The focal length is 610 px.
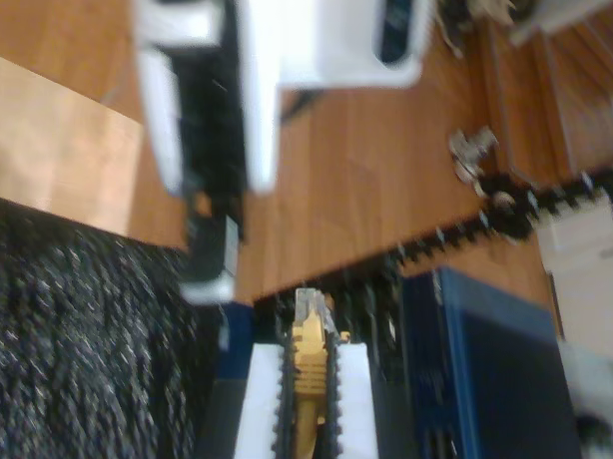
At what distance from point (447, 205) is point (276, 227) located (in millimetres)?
1090

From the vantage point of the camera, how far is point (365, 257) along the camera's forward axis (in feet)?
1.90

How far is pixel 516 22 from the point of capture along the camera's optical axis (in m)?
3.42

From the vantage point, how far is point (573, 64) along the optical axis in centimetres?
338.1

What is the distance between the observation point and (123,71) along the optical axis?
1.82 m

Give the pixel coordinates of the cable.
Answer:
[309,368]

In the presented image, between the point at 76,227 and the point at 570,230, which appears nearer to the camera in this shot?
the point at 76,227

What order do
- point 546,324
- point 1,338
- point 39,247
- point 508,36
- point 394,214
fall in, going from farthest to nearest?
point 508,36
point 394,214
point 546,324
point 39,247
point 1,338

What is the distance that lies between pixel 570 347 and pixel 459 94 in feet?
8.48

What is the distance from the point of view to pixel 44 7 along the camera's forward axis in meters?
1.70

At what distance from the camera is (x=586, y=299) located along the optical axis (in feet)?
9.36

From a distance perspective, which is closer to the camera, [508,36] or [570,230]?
[570,230]

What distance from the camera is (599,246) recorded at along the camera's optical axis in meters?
2.89

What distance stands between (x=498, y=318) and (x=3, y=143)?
0.52m

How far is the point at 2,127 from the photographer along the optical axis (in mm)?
623

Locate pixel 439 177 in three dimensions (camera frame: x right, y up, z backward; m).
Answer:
(0.601, 0.237, -2.736)

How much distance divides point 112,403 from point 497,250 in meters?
2.51

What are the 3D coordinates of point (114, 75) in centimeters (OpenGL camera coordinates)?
(-56.0, 45.0, -179.1)
